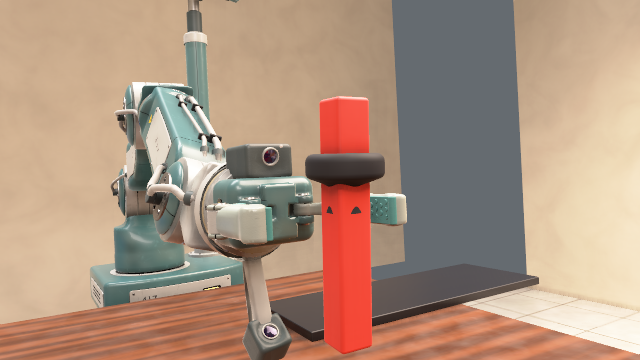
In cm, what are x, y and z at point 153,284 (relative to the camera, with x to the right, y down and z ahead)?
(-32.9, 20.6, 89.8)

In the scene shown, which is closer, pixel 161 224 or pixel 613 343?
pixel 161 224

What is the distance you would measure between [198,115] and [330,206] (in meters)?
0.355

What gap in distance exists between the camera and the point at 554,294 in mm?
3588

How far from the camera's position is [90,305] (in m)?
3.641

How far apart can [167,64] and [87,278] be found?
6.241 feet

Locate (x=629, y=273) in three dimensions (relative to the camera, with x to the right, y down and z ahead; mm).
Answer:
(2124, 642, 3122)

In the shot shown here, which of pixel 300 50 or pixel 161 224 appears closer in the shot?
pixel 161 224

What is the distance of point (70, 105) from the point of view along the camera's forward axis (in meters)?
3.600

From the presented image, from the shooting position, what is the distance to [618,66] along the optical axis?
3120 millimetres

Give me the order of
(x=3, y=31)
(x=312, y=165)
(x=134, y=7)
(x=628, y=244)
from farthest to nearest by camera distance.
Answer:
(x=134, y=7), (x=3, y=31), (x=628, y=244), (x=312, y=165)

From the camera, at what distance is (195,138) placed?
44.2cm

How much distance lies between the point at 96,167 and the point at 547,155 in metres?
3.614

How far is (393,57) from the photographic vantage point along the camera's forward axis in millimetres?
5227

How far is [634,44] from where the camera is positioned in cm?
302.8

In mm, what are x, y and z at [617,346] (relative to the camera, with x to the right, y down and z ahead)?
(1643, 920, 2513)

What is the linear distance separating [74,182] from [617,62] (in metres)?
4.100

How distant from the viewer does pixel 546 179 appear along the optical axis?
362.1 cm

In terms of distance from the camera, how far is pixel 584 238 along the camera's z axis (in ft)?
11.089

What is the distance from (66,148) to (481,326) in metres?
3.719

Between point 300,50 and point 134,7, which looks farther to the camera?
point 300,50

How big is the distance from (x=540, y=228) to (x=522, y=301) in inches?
24.92

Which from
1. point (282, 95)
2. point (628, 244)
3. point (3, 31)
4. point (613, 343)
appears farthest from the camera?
point (282, 95)
